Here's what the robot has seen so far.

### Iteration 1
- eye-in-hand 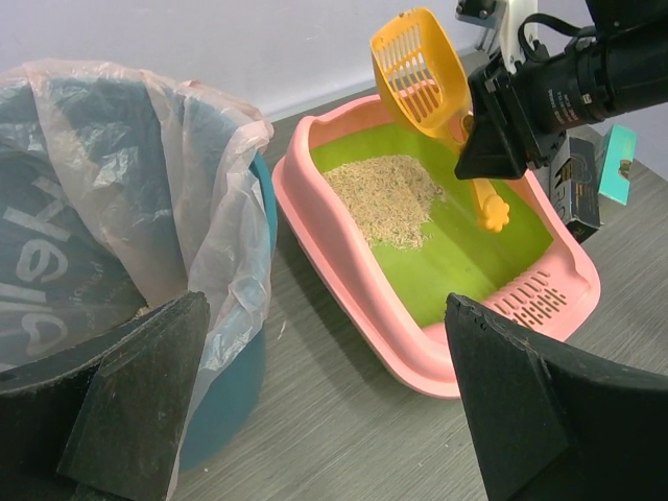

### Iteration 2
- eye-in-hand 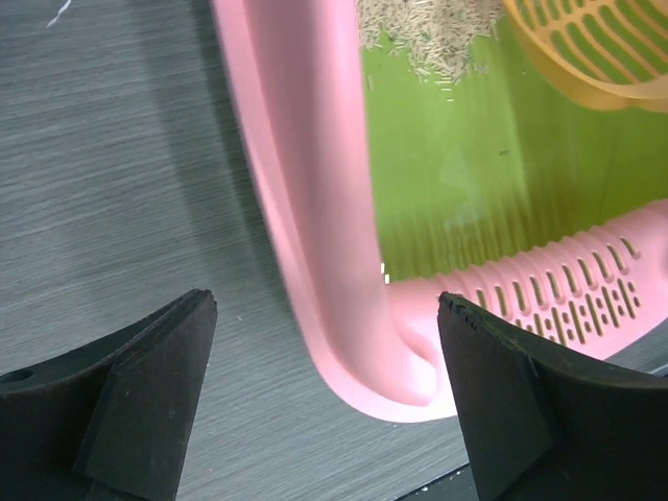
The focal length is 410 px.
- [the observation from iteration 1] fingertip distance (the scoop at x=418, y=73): 14 inches.
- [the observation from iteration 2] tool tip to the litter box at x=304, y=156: 2 inches.
